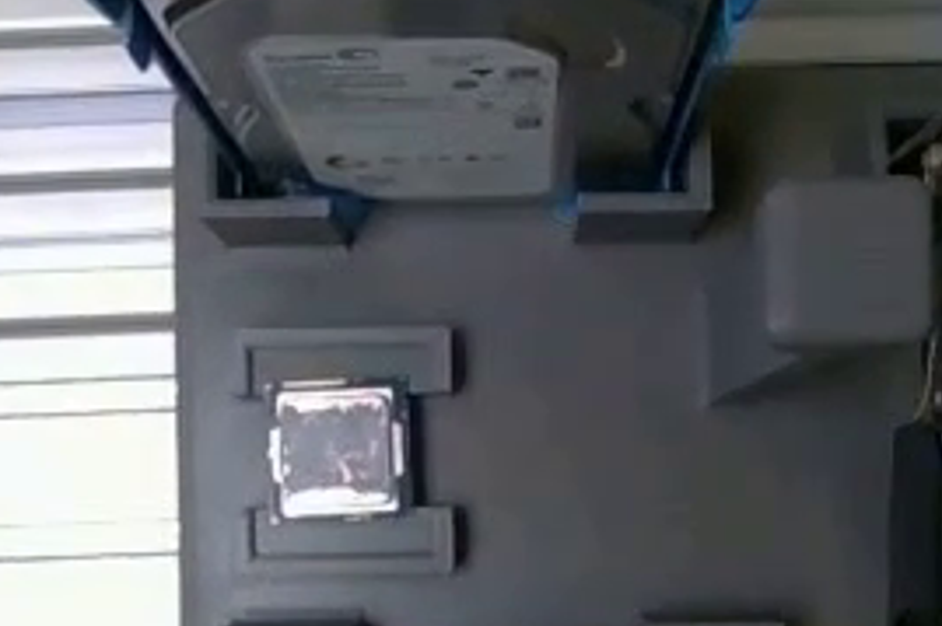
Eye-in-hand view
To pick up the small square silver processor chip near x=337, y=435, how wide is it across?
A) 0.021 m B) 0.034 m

B

